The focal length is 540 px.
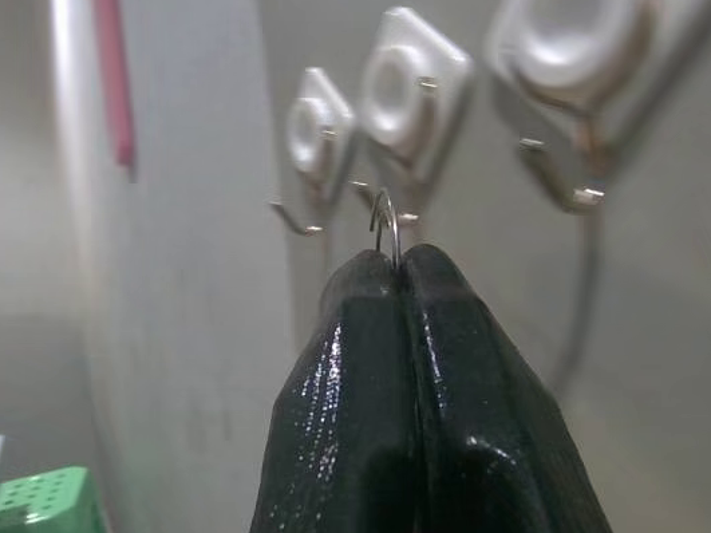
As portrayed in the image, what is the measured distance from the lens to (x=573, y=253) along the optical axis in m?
0.138

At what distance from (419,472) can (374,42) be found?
0.540ft

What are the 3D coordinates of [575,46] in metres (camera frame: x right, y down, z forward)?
(0.048, -0.048, 0.116)

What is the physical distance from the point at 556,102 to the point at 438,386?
0.090 m

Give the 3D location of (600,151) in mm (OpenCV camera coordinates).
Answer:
(56, -26, 123)

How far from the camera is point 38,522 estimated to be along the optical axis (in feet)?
2.915

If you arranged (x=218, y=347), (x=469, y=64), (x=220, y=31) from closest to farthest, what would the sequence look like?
(x=469, y=64)
(x=220, y=31)
(x=218, y=347)

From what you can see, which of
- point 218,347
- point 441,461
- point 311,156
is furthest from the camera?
point 218,347

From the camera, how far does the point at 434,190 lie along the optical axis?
0.590 feet

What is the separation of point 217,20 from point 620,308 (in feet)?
0.978

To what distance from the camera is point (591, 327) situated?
137 millimetres

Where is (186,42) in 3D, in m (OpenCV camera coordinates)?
(-0.125, -0.165, 0.391)

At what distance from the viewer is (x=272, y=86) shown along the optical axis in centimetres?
27.8

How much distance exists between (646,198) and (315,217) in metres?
0.163

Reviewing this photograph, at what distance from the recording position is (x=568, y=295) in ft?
0.465

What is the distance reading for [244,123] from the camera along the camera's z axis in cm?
32.2

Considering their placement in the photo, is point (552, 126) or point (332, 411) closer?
point (332, 411)

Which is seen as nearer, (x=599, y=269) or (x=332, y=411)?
(x=332, y=411)

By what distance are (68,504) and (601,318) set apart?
1.032 meters

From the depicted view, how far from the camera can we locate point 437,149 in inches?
6.79

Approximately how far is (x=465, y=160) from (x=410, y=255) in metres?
0.081

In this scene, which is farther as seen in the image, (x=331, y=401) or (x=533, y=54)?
(x=533, y=54)

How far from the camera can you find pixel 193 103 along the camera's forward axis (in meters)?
0.401
